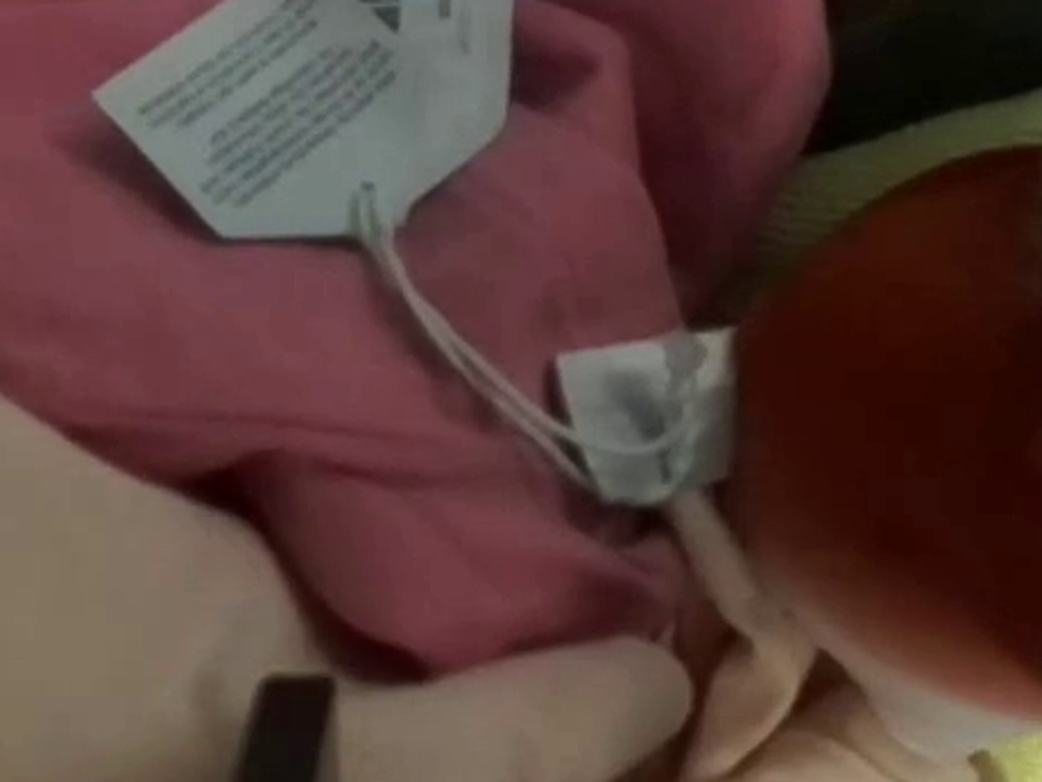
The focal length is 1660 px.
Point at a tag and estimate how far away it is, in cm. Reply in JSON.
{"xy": [644, 391], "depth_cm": 19.7}
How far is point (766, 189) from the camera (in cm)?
22.1
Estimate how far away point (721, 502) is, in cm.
20.5
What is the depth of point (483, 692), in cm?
17.5
